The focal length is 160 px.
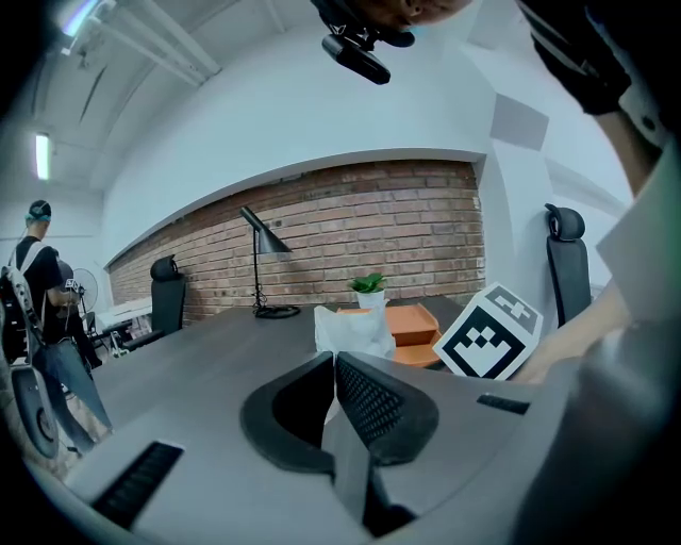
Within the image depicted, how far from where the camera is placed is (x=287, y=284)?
853 millimetres

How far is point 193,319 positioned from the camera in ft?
3.38

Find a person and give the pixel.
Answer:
(37, 286)

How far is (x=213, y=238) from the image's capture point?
2.976 feet

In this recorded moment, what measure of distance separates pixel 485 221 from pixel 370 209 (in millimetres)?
622

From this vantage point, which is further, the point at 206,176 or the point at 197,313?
the point at 197,313

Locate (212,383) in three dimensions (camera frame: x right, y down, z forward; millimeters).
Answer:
(-287, 254, 263)

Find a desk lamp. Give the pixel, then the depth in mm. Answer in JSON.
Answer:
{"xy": [269, 241], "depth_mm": 667}

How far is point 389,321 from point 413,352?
9.1 centimetres

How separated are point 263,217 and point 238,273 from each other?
374mm

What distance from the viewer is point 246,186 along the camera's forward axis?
2.465ft

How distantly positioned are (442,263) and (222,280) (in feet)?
4.28

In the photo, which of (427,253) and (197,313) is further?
(197,313)

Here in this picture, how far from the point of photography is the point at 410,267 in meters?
0.75

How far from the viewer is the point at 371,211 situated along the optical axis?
29.41 inches

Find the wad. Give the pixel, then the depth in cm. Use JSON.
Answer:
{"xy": [351, 328], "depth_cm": 12.5}

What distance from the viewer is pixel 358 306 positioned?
2.483ft

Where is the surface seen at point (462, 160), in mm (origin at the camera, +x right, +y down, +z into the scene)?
(623, -566, 591)

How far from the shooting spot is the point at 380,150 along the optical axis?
22.92 inches

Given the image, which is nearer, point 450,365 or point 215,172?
point 450,365
